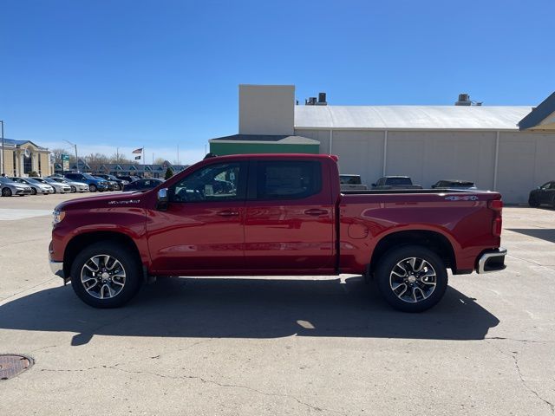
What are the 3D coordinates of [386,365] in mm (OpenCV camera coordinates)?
(1011, 1462, 3742)

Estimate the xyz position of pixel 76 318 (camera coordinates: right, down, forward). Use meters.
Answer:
(-2.45, 1.35, 4.92)

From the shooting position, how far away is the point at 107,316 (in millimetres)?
4984

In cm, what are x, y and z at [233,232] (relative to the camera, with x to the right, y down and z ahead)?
(-55, 31, 507)

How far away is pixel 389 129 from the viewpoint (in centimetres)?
2538

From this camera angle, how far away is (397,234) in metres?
5.21

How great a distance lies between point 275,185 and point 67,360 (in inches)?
117

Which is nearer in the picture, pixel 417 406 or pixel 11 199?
pixel 417 406

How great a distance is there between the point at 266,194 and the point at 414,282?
2.20 metres

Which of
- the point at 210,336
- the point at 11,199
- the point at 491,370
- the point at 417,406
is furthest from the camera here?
the point at 11,199

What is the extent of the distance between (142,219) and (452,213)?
3882 millimetres

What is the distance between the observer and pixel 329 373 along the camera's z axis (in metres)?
3.58

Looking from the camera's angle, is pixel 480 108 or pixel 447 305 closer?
pixel 447 305

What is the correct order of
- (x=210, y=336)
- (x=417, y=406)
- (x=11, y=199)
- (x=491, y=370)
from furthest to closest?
(x=11, y=199) > (x=210, y=336) > (x=491, y=370) > (x=417, y=406)

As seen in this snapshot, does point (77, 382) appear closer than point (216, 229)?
Yes

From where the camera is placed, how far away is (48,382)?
3.41m

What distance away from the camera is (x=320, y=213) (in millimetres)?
5055

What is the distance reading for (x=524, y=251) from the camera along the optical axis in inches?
372

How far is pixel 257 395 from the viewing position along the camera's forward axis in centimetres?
323

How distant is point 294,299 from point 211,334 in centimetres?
160

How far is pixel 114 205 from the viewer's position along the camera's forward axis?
5.11 meters

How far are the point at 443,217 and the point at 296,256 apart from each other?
6.23 feet

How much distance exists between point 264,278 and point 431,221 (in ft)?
9.81
